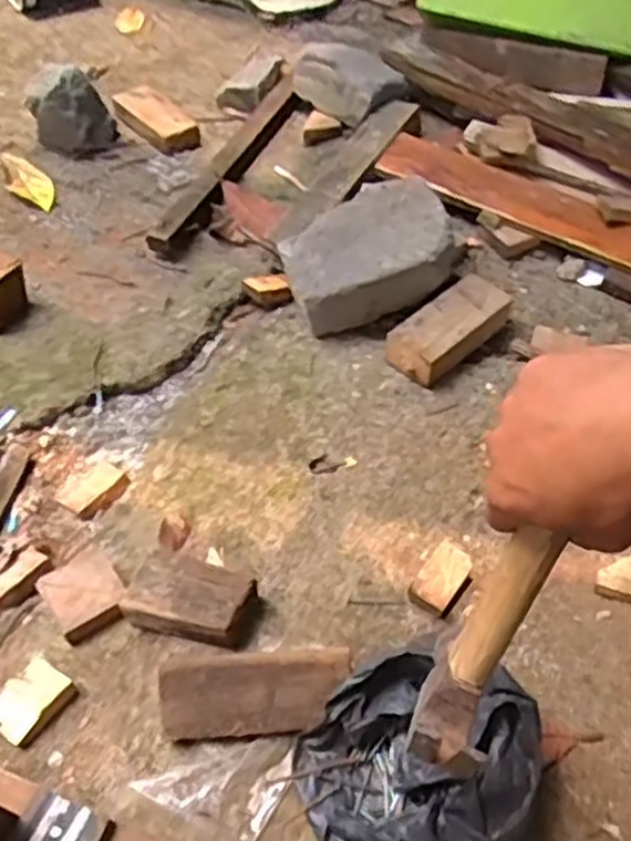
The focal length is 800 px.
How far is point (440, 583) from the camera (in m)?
0.695
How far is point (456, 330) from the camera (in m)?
0.889
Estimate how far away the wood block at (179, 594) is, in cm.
68.1
